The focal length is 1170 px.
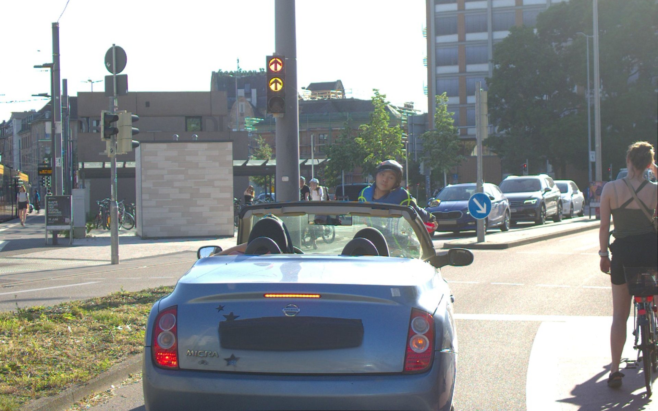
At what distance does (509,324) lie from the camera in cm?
1281

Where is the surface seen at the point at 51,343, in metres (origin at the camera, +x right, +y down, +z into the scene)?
(-2.39, 1.23, 10.19)

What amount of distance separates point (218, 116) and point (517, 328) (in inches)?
2412

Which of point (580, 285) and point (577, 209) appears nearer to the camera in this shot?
point (580, 285)

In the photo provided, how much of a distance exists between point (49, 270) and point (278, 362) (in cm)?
1763

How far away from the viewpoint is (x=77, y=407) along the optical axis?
7.80m

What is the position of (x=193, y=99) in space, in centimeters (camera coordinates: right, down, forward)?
(-821, -621, 7234)

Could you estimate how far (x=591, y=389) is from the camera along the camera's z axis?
883cm

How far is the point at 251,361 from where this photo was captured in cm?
579

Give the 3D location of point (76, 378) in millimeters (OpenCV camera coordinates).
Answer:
(-1802, 1266, 8443)

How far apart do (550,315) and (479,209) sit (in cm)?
1273

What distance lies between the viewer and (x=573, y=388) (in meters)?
8.89

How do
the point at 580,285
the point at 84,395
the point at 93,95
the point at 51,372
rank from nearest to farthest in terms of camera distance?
the point at 84,395
the point at 51,372
the point at 580,285
the point at 93,95

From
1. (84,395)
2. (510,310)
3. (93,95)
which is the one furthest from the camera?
(93,95)

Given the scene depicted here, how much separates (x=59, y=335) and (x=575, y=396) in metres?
4.73

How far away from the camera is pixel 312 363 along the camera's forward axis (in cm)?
586

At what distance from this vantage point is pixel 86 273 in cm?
2214

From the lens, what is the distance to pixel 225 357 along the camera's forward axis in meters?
5.83

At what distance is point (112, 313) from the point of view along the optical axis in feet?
40.6

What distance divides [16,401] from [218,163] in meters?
27.3

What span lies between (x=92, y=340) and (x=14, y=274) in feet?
39.1

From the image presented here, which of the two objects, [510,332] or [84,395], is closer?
[84,395]

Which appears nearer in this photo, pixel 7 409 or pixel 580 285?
pixel 7 409
